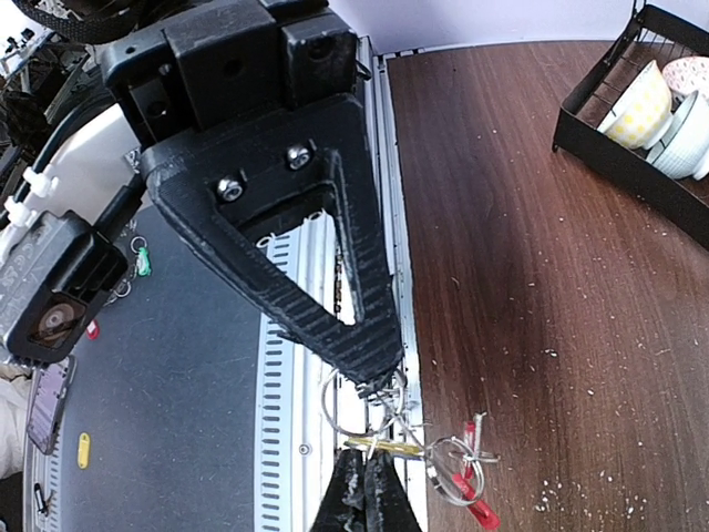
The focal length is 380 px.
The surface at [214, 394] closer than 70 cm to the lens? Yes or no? Yes
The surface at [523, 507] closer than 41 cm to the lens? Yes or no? Yes
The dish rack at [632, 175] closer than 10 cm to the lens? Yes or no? No
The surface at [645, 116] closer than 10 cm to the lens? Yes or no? No
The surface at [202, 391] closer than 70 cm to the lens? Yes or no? Yes
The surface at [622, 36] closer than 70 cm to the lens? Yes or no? Yes
